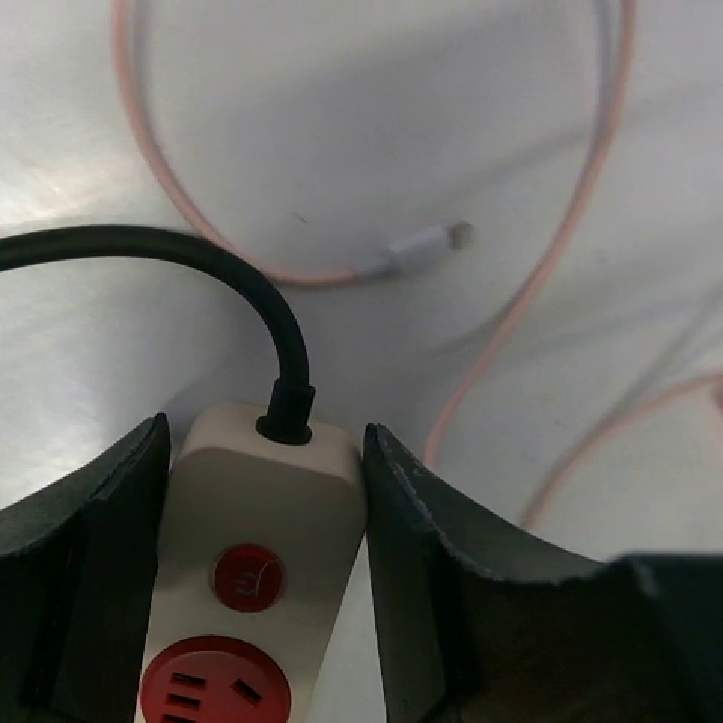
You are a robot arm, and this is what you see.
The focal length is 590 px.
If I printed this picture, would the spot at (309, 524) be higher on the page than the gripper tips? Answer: no
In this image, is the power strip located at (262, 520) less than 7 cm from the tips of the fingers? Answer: yes
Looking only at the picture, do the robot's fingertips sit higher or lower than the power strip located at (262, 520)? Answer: higher
